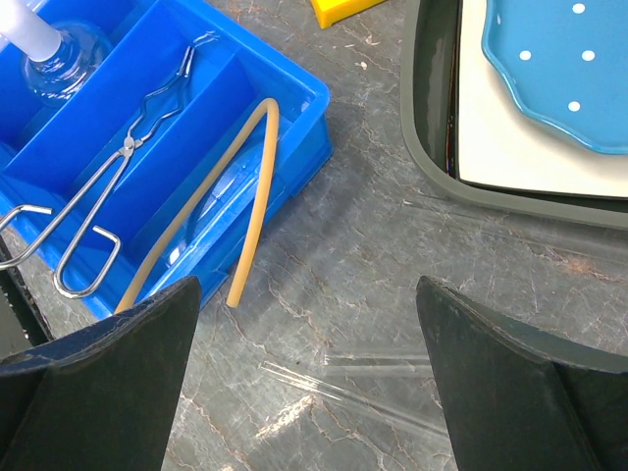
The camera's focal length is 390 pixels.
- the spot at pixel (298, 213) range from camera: 31 cm
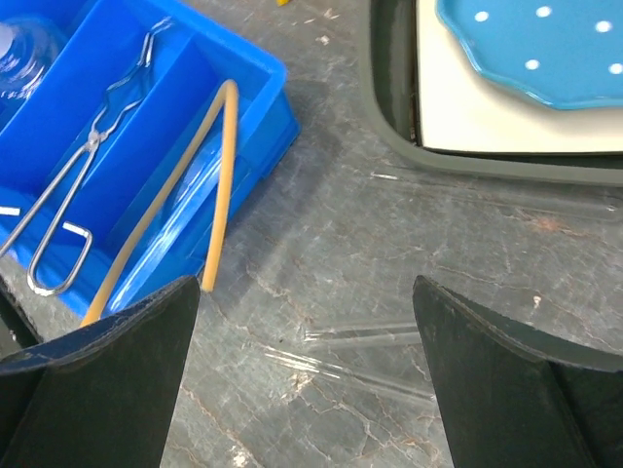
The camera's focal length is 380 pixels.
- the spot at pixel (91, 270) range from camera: 27 cm
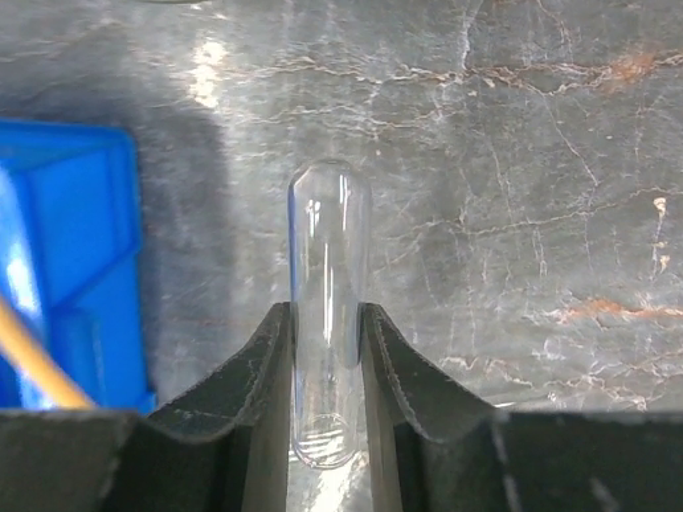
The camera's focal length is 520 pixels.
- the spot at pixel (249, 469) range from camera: 7 cm
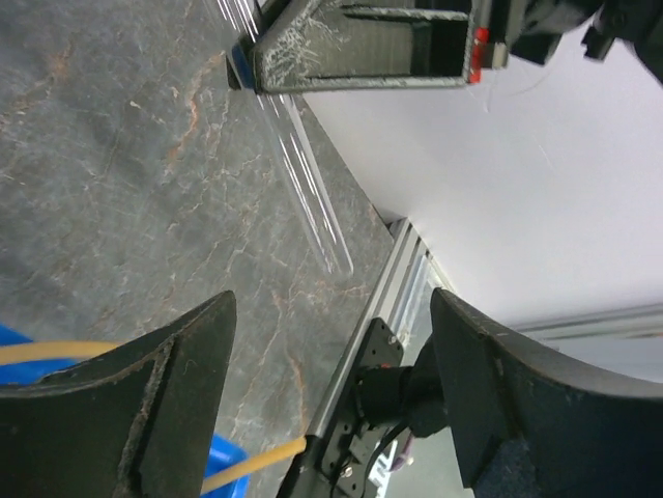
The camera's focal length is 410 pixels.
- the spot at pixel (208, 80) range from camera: 41 cm
